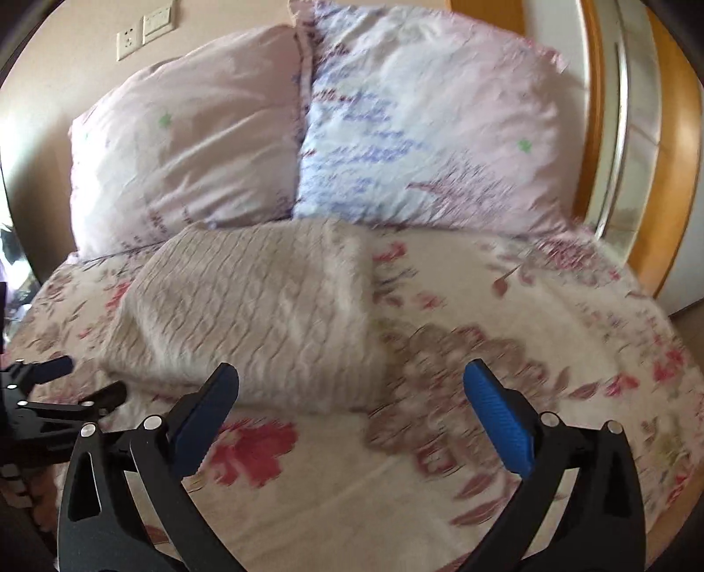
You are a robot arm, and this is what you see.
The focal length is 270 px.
At what distance from the camera does pixel <354, 473> appear, in inches?
4.9in
Estimate how far from the lens pixel <462, 175> is. I need it in inches.
11.5in
How far off is pixel <219, 158> from whoever took this picture, in inches?
12.3in
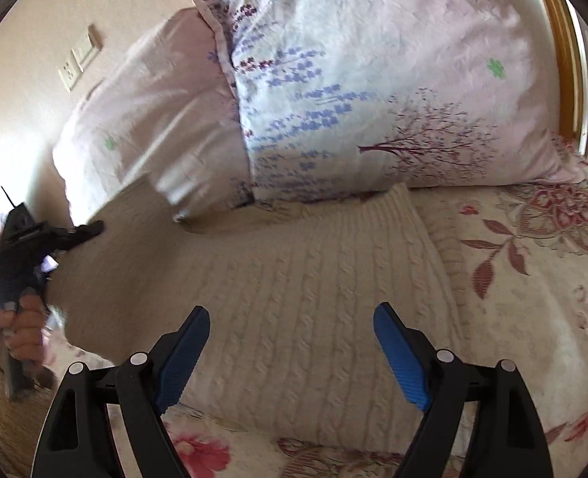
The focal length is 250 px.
At what distance from the camera does pixel <100, 142> appear, in inches?
10.7in
Estimate how far from the lens pixel <119, 65> is. I need it in inches.
9.0in
How far off is pixel <98, 185> from whoever took this picture, in inches?
12.2in
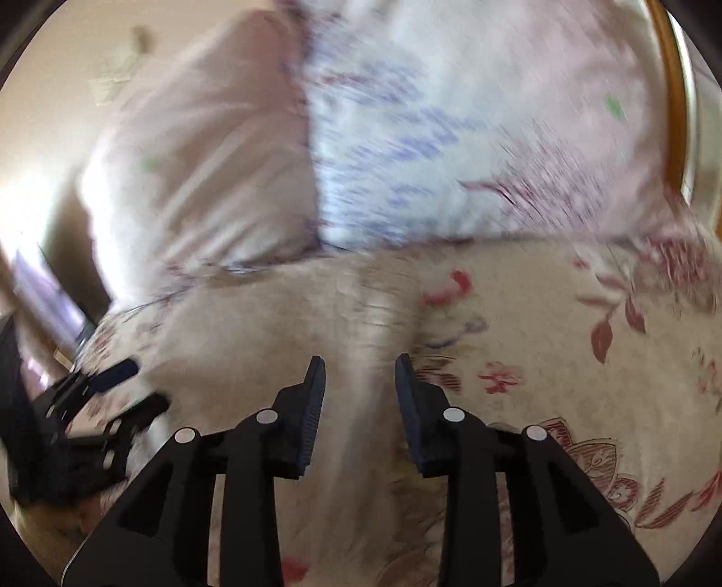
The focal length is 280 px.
At what distance from the camera does pixel <170, 355> appear, in inches?
7.7in
Estimate how far from the lens pixel <156, 142> is. I need it in inches.
9.1in
How far off is pixel <184, 225> from whoever took this picture, in inches?
11.3in
